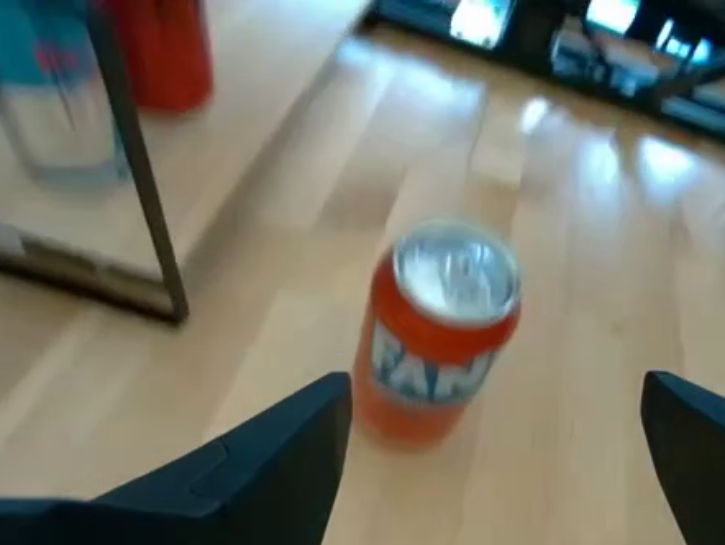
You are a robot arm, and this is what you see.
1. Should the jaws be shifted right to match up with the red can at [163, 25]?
nope
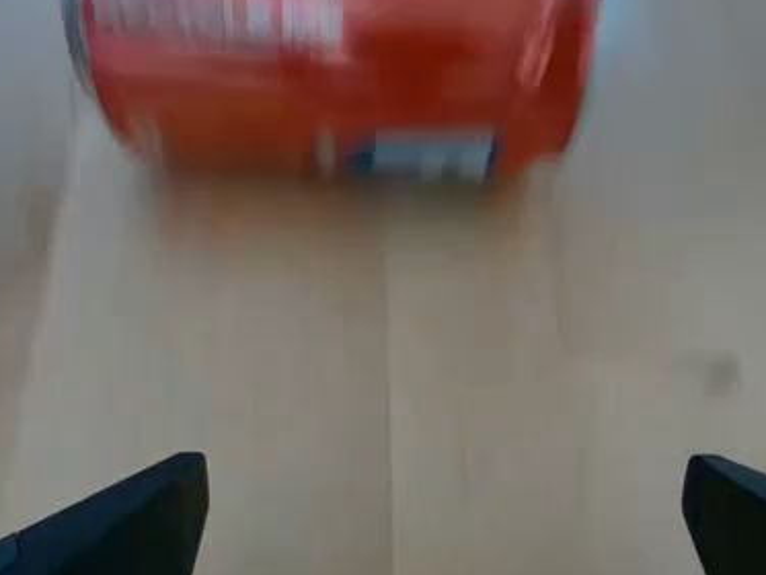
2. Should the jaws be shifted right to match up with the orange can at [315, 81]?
nope
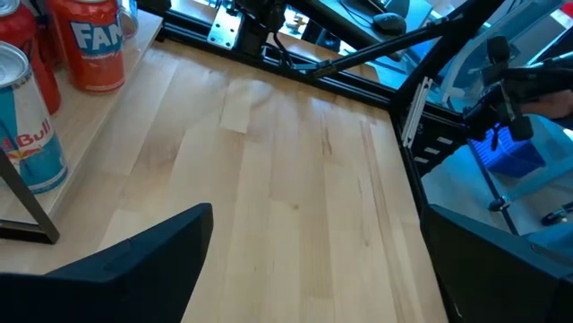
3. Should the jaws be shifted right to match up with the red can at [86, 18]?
nope
